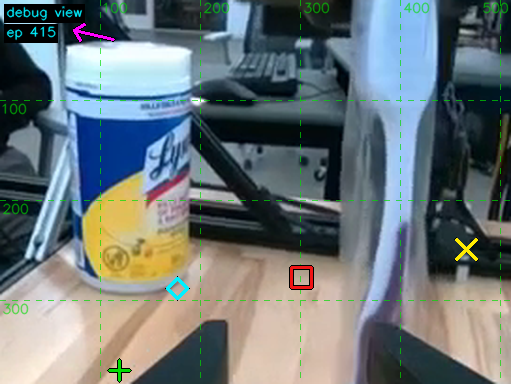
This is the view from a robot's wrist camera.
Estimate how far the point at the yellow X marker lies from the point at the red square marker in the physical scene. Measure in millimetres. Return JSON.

{"value_mm": 176}

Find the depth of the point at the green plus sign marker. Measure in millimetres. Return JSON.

{"value_mm": 438}

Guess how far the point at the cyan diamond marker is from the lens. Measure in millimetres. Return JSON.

{"value_mm": 562}

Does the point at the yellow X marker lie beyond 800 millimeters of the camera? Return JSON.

{"value": false}

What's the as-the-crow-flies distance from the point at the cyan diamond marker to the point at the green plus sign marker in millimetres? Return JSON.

{"value_mm": 133}

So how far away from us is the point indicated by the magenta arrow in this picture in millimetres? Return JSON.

{"value_mm": 626}

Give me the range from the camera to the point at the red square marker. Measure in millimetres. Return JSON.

{"value_mm": 600}

